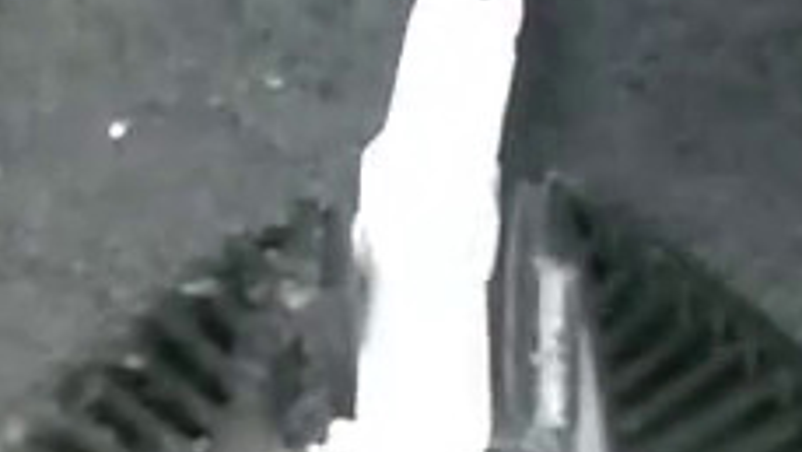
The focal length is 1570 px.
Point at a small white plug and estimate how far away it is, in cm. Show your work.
Position in the image: (425, 229)
Edges: (356, 244), (491, 266)
Span in the image = √((491 - 356)² + (266 - 244)²) = 137 px
Real span ≈ 1.1 cm
Distance = focal length × real span / span in the image = 1570 × 1.1 / 137 = 12.6 cm
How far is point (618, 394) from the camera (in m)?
0.108
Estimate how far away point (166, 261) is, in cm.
13.5
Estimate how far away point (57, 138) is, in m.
0.130
